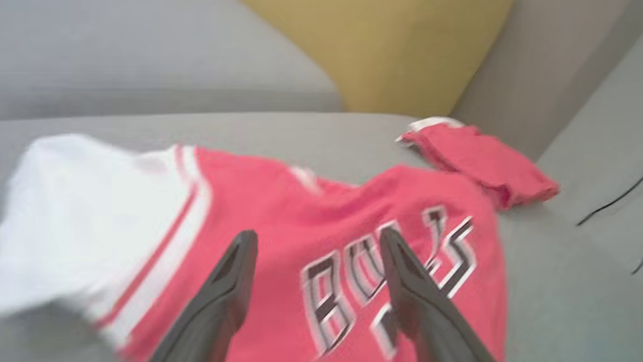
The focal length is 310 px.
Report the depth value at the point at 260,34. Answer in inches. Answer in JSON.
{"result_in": 27.0}
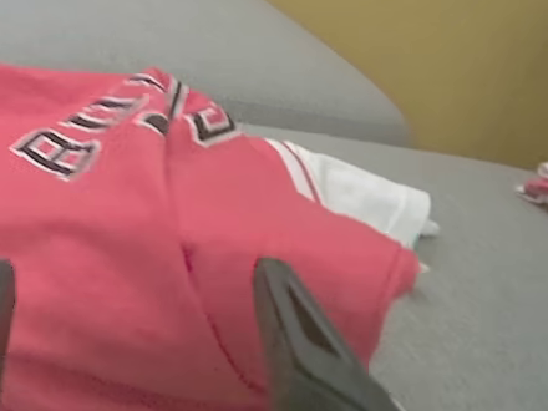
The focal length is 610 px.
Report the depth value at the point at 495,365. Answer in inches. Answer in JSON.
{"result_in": 11.6}
